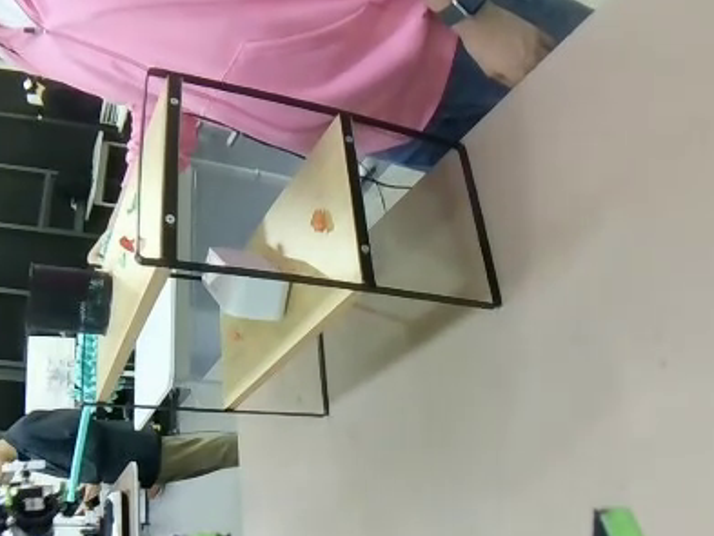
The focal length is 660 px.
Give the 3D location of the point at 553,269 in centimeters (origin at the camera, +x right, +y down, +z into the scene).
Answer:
(18.0, -0.1, 59.3)

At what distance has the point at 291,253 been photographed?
68.1 centimetres

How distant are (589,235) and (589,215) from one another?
1.9 centimetres

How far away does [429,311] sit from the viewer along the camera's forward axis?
776 mm

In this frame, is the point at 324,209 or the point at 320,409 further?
the point at 320,409

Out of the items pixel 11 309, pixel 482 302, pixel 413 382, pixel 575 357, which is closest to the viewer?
pixel 575 357

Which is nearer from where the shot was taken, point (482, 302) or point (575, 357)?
point (575, 357)

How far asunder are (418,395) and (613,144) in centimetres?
37.6

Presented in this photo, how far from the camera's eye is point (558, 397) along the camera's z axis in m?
0.56

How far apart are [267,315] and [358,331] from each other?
25.1 cm

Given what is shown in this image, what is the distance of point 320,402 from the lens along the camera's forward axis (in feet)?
3.32

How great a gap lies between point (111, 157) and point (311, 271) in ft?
14.68

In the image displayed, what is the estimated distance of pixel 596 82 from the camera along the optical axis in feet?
1.88

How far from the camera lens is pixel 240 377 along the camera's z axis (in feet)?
2.62

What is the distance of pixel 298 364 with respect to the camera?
1.10m

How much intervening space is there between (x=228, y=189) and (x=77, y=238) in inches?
79.17

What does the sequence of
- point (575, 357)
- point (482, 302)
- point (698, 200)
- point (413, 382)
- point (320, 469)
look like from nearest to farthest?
point (698, 200) < point (575, 357) < point (482, 302) < point (413, 382) < point (320, 469)

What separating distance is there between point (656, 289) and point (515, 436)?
208 mm

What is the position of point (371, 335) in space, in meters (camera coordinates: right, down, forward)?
(0.020, 0.091, 0.902)

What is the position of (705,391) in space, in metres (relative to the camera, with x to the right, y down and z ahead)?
(0.253, 0.082, 0.428)

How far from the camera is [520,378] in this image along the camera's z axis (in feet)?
2.01

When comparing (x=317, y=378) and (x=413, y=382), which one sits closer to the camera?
(x=413, y=382)

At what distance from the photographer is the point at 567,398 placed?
21.70 inches
